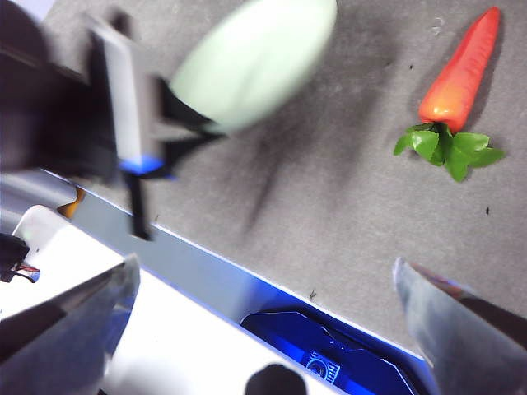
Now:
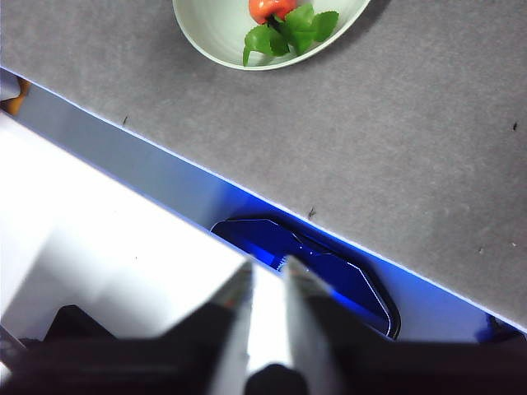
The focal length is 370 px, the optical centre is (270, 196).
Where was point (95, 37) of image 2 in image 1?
hidden
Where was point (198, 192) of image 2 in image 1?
[228, 285]
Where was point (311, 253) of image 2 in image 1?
[343, 348]
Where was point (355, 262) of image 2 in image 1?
[392, 360]
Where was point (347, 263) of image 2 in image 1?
[383, 361]
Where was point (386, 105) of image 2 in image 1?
[372, 197]
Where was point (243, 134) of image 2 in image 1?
[252, 225]
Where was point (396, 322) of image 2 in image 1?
out of view
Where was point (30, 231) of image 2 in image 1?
hidden
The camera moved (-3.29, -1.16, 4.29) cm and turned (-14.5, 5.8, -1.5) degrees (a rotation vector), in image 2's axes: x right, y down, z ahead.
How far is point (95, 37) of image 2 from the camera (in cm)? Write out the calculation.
Match in image 1: hidden, so can't triangulate
Depth by eye ~ 41.3 cm
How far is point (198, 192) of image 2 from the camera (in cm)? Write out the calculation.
Match in image 1: (228, 285)
Lens distortion: small
Corrected for the turn = (228, 285) rotated by (14.5, -5.8, 1.5) degrees = (190, 189)
Parallax in x = 190 - 198 = -8 px, too small to triangulate
Depth by eye ~ 116.8 cm
